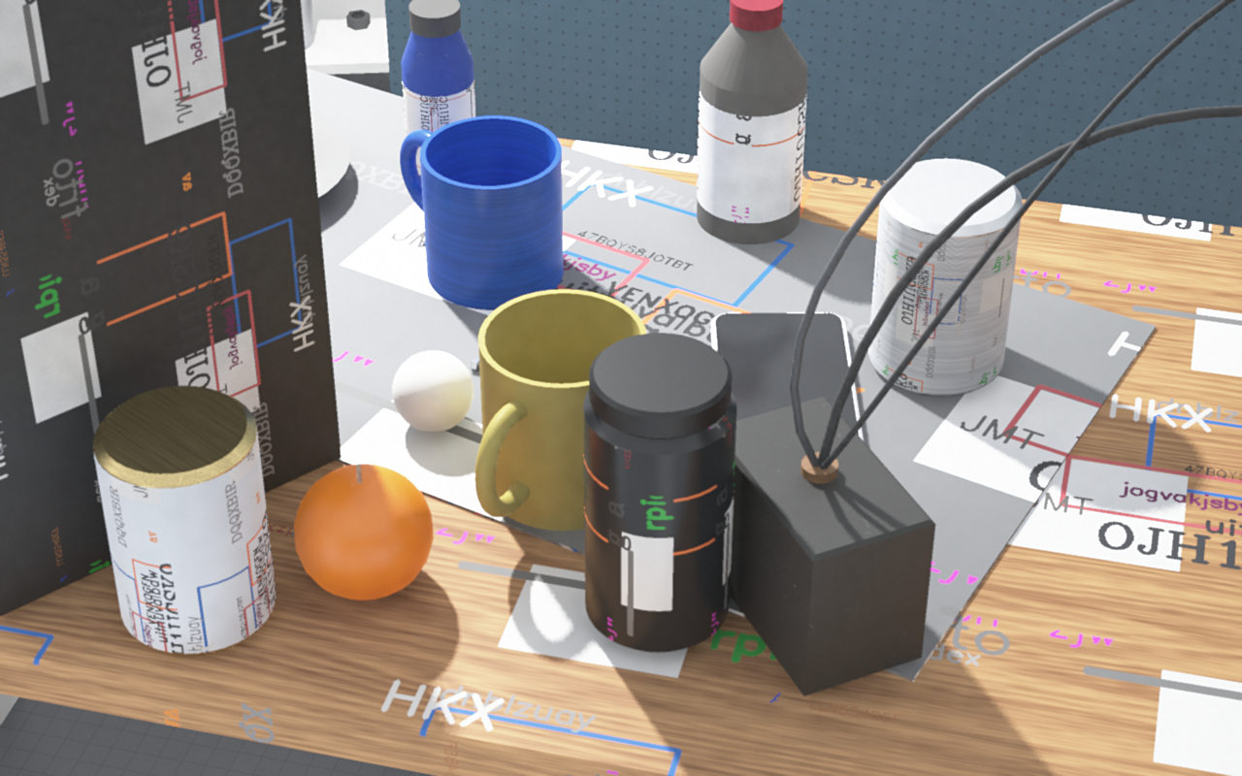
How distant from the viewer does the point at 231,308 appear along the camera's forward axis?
3.709ft

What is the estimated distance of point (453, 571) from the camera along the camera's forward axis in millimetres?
1160

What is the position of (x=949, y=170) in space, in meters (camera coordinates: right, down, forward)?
(0.175, -0.116, 1.250)

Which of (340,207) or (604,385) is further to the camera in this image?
(340,207)

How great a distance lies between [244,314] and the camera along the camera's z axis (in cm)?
113.8

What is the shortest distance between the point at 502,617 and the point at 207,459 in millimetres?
170

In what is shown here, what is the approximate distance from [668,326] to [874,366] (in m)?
0.121

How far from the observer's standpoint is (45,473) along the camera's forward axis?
1.105m

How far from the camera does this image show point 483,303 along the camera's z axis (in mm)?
1335

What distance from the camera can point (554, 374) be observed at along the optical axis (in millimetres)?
1223

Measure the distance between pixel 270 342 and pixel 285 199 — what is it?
78mm

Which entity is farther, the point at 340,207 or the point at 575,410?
the point at 340,207

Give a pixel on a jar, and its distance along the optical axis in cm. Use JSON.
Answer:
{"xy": [659, 491], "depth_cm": 104.4}

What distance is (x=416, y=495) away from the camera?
3.699ft

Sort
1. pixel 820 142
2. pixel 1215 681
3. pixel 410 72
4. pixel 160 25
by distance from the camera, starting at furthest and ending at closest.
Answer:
pixel 820 142, pixel 410 72, pixel 1215 681, pixel 160 25

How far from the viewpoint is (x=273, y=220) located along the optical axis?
44.13 inches

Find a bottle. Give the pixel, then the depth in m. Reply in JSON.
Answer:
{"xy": [751, 128], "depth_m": 1.345}

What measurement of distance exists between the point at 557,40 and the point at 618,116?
0.253 ft

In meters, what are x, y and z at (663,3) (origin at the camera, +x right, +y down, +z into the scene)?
(0.031, -0.287, 1.754)
